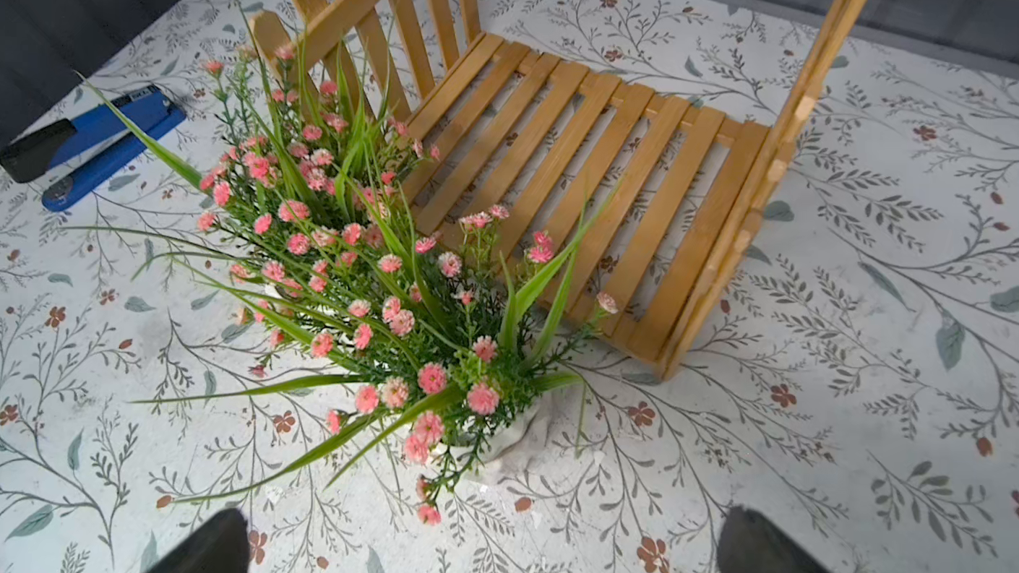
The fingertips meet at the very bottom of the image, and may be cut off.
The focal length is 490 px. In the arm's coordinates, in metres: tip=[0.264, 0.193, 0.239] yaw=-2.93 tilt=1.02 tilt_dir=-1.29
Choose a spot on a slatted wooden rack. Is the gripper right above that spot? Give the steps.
Slatted wooden rack: pixel (506, 87)
Where the gripper would land: (546, 571)
Offset right in the image ≈ -0.019 m
Offset up in the image ≈ 0.372 m
Image right, in the arm's axes = (cos(yaw), sin(yaw)) = (cos(-2.93), sin(-2.93)) = (-0.978, -0.210)
Image up, in the arm's axes = (-sin(yaw), cos(yaw)) = (0.210, -0.978)
Move = offset right × image right + offset up × image up = -0.019 × (-0.978, -0.210) + 0.372 × (0.210, -0.978) = (0.097, -0.360) m
Target = tip + move = (0.264, 0.193) + (0.097, -0.360) = (0.361, -0.167) m
Distance to move = √(0.097² + (-0.360)²) = 0.373 m
Lined up (within 0.02 m)? 0.373 ≥ 0.02, so no
